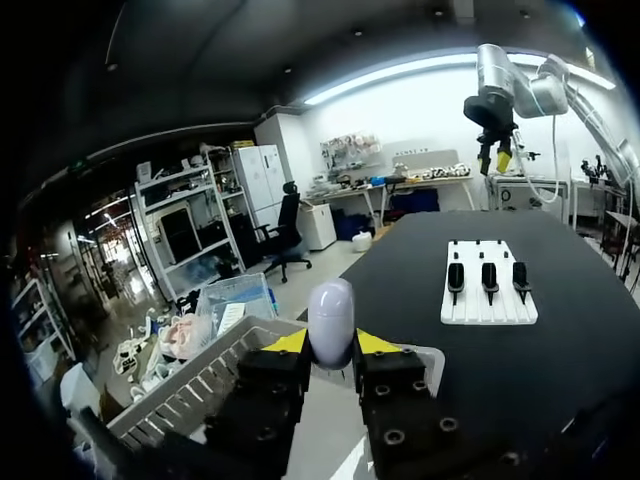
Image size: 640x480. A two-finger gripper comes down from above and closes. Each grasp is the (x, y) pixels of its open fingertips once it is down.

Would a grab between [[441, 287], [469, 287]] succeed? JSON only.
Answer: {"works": true}

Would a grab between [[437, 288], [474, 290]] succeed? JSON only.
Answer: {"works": true}

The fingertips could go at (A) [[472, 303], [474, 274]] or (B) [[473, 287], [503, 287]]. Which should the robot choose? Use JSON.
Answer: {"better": "B", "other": "slips"}

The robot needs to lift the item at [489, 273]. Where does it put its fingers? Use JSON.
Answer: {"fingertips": [[475, 287], [501, 287]]}

